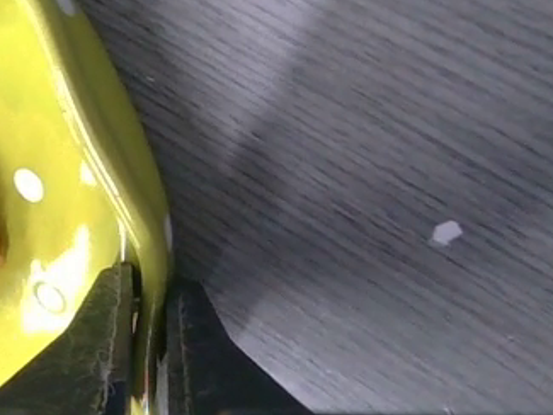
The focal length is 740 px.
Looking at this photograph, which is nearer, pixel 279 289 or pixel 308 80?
pixel 308 80

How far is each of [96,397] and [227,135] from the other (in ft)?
0.203

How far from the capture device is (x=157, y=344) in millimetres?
123

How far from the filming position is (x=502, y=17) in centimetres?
10.5

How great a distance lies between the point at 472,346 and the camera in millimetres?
132

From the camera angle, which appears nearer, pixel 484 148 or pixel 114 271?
pixel 484 148

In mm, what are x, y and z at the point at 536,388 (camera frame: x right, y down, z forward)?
(43, 30, 131)

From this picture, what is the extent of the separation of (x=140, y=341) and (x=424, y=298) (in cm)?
4.9

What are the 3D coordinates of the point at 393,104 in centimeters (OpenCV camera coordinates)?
(1.8, -1.6, 11.7)

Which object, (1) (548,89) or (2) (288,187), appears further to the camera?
(2) (288,187)

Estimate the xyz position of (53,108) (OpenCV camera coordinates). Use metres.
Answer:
(-0.042, -0.019, 0.133)

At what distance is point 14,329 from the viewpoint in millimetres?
166

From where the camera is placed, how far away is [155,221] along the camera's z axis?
0.124 m

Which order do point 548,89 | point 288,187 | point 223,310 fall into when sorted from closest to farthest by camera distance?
point 548,89, point 288,187, point 223,310

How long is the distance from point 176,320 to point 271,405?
3.5 cm

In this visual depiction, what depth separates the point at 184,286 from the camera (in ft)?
0.429

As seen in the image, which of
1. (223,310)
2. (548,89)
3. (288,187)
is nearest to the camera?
(548,89)

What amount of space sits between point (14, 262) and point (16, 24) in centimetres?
5.5

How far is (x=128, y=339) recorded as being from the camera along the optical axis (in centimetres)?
10.9

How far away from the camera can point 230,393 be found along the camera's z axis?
85 millimetres

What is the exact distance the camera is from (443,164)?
4.67 inches

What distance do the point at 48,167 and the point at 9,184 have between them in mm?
14

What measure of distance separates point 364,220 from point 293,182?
0.014 metres
